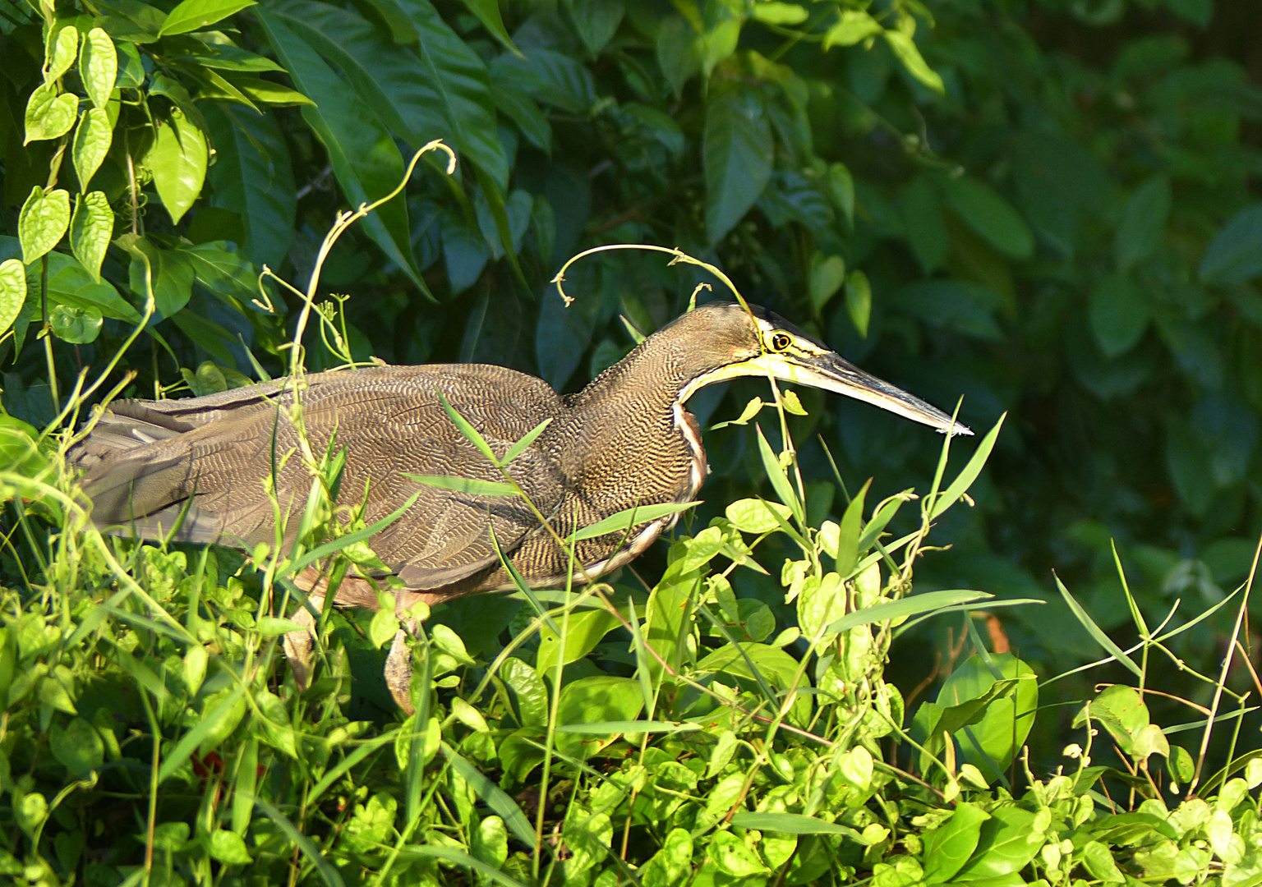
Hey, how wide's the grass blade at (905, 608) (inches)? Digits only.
0.3
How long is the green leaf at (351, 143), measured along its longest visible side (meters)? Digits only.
0.220
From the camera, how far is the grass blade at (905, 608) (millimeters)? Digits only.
816
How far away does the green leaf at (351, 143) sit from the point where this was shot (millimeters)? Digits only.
1093
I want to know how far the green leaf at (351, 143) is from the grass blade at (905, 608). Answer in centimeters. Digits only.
50.7
